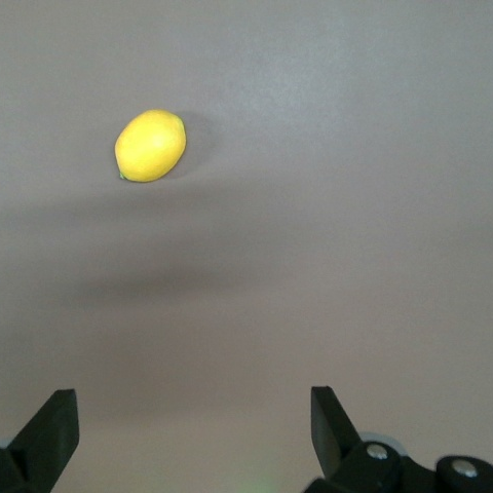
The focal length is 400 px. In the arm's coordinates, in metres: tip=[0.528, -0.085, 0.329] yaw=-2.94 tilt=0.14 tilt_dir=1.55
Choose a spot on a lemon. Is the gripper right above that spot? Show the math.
Lemon: at (151, 144)
Where the gripper would land: (217, 229)
Error right in the image ≈ -0.064 m
Error up in the image ≈ 0.102 m
Image right, in the arm's axes = (cos(yaw), sin(yaw)) = (cos(-2.94), sin(-2.94)) = (-0.980, -0.200)
Image up, in the arm's axes = (-sin(yaw), cos(yaw)) = (0.200, -0.980)
Move = error right × image right + error up × image up = -0.064 × (-0.980, -0.200) + 0.102 × (0.200, -0.980) = (0.083, -0.087) m
New position = tip + move = (0.528, -0.085) + (0.083, -0.087) = (0.611, -0.172) m
Length of the move = √(0.083² + (-0.087)²) = 0.120 m
Lined up (within 0.02 m)? 0.120 ≥ 0.02, so no
